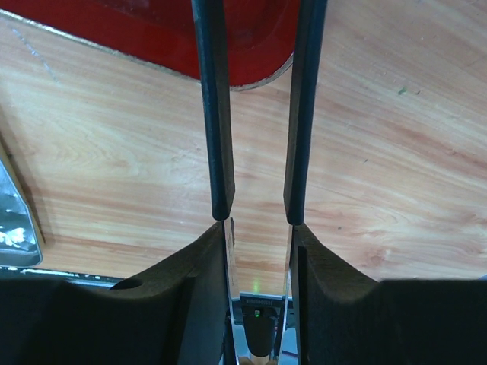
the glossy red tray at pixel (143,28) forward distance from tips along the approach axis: 0.05 meters
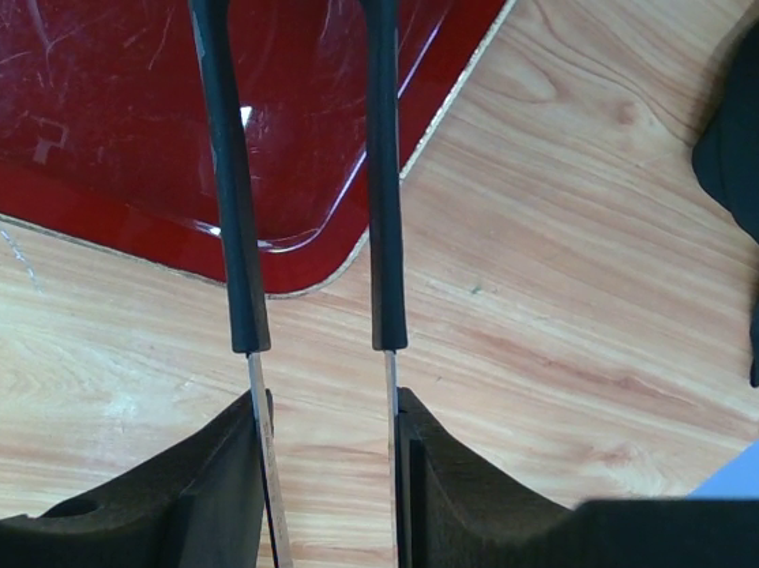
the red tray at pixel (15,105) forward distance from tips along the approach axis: 0.08 meters
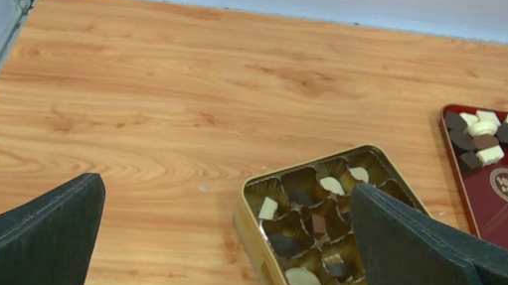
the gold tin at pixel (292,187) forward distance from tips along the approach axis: 0.18 meters
